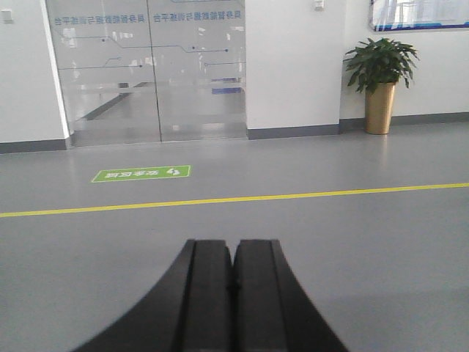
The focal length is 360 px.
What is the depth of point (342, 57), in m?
3.495
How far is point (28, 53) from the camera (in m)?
3.301
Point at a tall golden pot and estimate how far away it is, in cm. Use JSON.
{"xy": [378, 109], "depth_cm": 358.8}
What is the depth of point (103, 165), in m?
3.104
